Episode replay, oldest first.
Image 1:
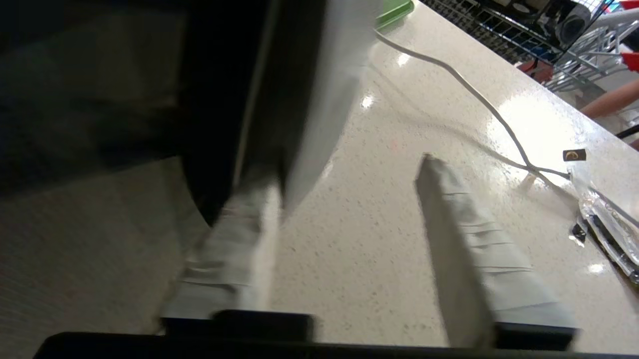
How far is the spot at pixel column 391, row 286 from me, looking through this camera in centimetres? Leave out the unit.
28.1
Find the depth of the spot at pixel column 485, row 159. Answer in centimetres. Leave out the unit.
41.5
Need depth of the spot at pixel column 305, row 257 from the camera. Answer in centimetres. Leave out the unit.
27.3
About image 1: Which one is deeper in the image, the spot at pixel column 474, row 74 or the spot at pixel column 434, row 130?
spot at pixel column 474, row 74
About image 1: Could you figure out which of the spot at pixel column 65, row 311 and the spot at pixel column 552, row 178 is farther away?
spot at pixel column 552, row 178
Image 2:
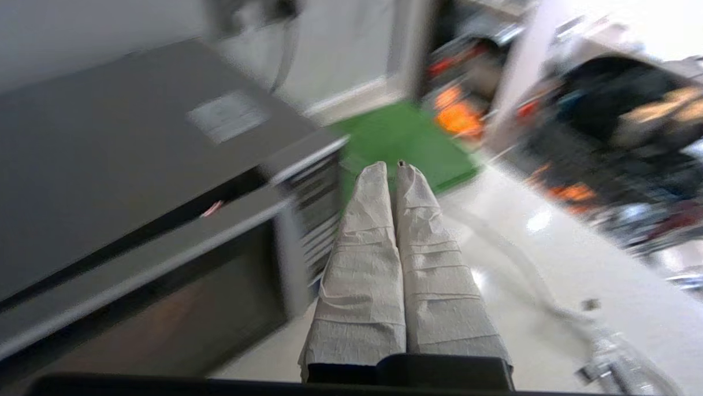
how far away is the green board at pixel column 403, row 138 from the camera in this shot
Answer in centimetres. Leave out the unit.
78.4
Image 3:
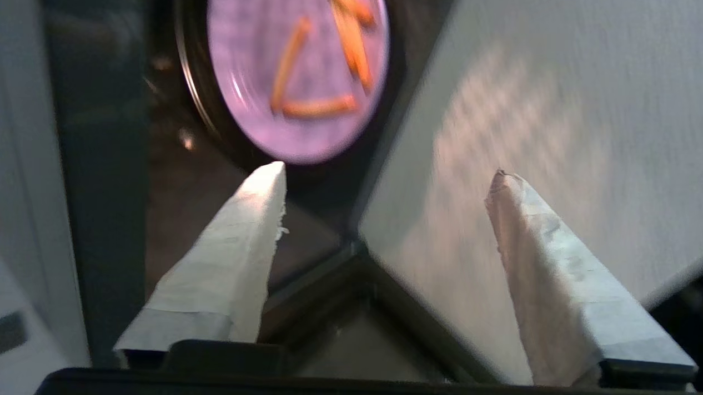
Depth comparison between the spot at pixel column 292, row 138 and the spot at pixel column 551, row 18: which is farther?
spot at pixel column 292, row 138
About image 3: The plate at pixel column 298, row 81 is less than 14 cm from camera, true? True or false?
False
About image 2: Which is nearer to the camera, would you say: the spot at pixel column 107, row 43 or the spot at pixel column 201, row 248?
spot at pixel column 201, row 248
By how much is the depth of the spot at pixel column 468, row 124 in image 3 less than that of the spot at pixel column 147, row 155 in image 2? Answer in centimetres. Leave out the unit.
8.4
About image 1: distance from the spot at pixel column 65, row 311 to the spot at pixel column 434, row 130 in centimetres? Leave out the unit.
40.2
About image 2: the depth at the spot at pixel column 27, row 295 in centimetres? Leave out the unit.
28.9
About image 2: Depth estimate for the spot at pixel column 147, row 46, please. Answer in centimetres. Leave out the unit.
54.4
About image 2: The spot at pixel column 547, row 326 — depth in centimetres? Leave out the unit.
57.5
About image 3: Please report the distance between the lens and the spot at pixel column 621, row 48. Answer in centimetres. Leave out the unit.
22.8
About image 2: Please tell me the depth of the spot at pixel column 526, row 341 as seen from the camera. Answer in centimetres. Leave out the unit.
56.0
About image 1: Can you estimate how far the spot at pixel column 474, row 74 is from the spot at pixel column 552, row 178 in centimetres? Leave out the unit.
19.8
